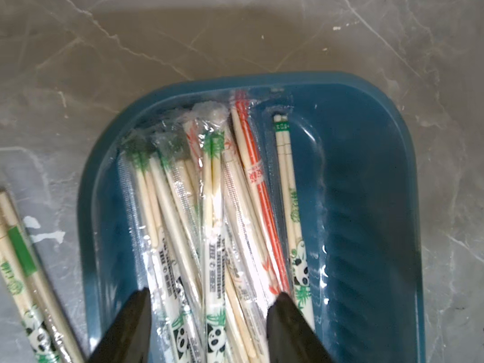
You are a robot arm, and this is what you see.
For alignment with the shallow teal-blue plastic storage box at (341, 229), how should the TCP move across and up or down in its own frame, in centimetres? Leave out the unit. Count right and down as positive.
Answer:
9.3, 5.4
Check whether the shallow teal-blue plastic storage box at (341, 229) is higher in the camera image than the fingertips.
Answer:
yes
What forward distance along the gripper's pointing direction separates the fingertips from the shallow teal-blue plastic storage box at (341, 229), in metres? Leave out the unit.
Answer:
0.093
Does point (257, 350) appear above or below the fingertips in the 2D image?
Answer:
below
